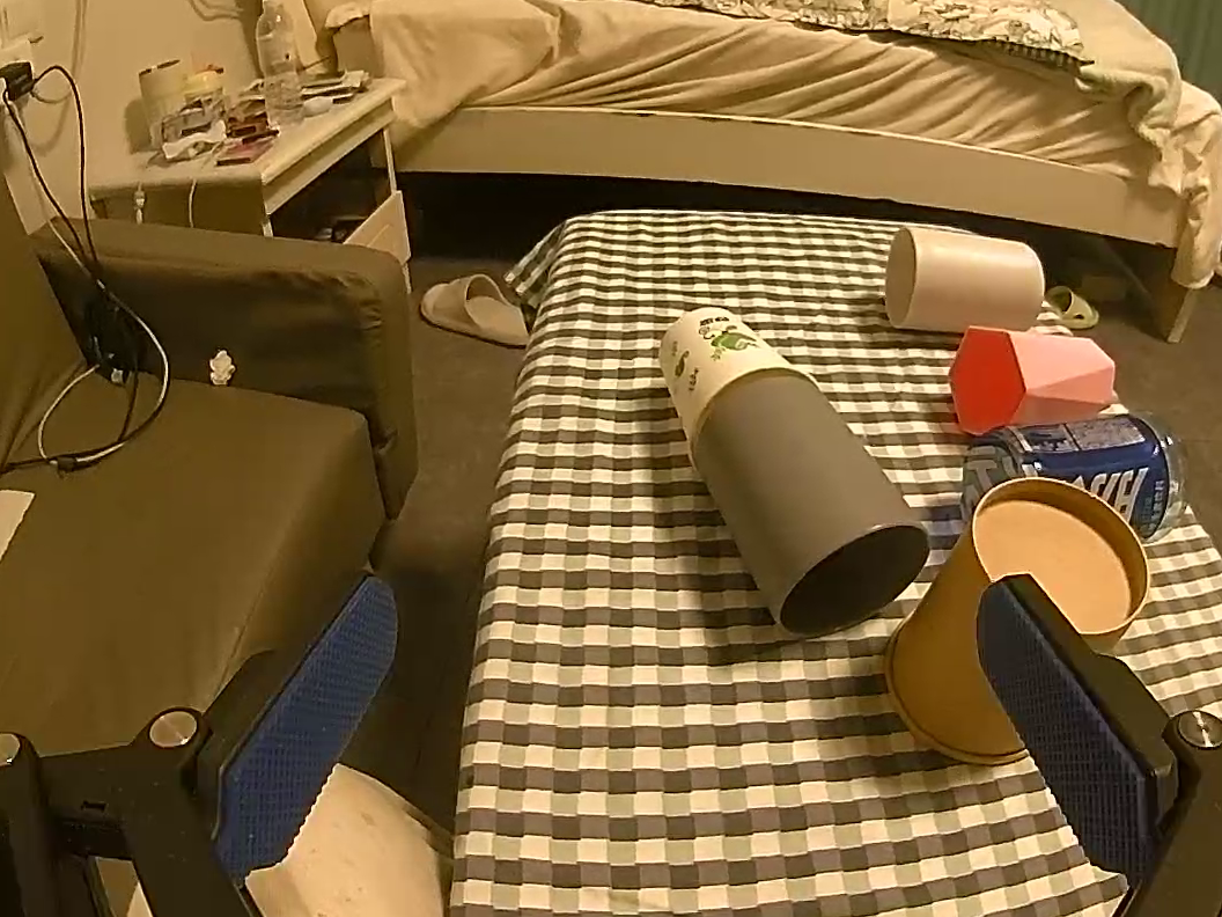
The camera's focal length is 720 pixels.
In terms of width, is the gray cup at (829, 542) smaller than 5 cm?
[A] No
[B] Yes
[A]
In this image, would the blue bottle be right or left of the gray cup at (829, 542)?
[A] right
[B] left
[A]
In the photo, is the gray cup at (829, 542) right or left of the brown paper cup at (1047, 532)?
[A] left
[B] right
[A]
